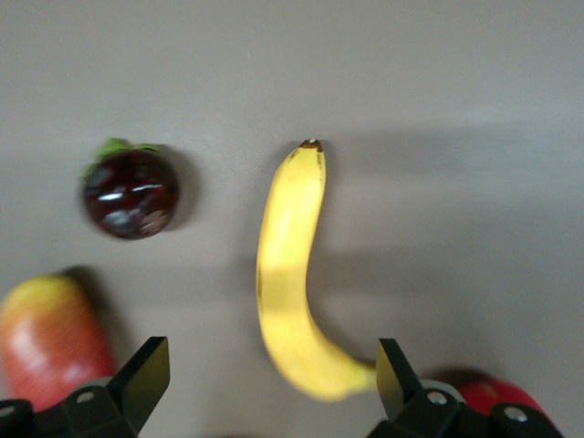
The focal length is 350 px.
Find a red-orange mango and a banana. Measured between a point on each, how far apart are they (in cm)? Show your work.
Red-orange mango: pixel (50, 338), depth ≈ 22.9 cm
Banana: pixel (287, 275), depth ≈ 22.9 cm
Difference in the image plane ≈ 16.0 cm
Depth difference = 22.9 − 22.9 = 0.0 cm
Distance = √(difference in the image plane² + depth difference²) = √(16.0² + 0.0²) = 16.0 cm
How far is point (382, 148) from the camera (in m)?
0.25
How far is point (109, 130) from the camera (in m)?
0.25
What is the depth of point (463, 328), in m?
0.27
